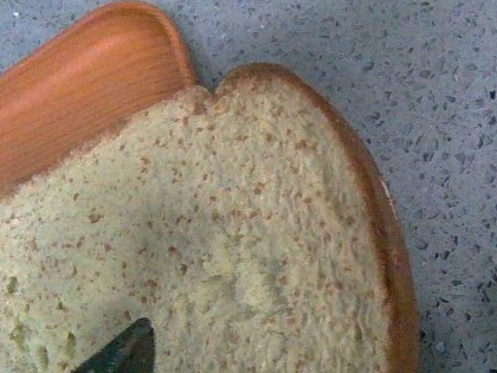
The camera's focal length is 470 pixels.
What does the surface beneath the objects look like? It is a gray, speckled surface that looks like stone or terrazzo.
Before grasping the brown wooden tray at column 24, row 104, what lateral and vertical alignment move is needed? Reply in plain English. Move 12.2 centimeters to the left and 1.7 centimeters up.
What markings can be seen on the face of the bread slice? The pale face of the bread is dotted with small brown flecks.
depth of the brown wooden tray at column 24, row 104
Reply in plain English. The camera is 19.5 centimeters from the brown wooden tray at column 24, row 104.
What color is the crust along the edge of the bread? The crust is brown.
